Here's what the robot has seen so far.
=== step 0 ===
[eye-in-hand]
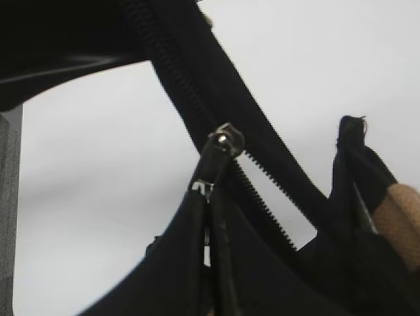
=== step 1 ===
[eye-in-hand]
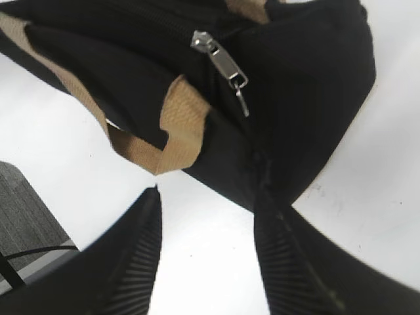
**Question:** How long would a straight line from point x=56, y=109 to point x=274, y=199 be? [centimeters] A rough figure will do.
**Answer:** around 38 cm

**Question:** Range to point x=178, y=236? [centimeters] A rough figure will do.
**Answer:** around 34 cm

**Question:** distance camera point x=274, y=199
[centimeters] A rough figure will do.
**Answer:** around 10 cm

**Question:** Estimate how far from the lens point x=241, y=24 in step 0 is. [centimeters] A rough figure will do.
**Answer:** around 49 cm

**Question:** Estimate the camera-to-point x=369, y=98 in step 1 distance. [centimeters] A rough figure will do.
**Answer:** around 30 cm

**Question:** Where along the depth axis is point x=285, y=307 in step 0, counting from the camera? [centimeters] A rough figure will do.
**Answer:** around 6 cm

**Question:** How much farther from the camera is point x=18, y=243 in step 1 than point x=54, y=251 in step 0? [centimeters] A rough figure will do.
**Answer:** 112 cm

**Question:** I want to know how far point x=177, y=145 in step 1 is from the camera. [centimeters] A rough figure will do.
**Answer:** around 22 cm

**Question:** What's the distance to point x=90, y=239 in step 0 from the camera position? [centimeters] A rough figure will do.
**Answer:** around 37 cm

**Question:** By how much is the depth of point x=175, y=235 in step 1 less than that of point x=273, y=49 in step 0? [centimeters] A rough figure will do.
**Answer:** 10 cm

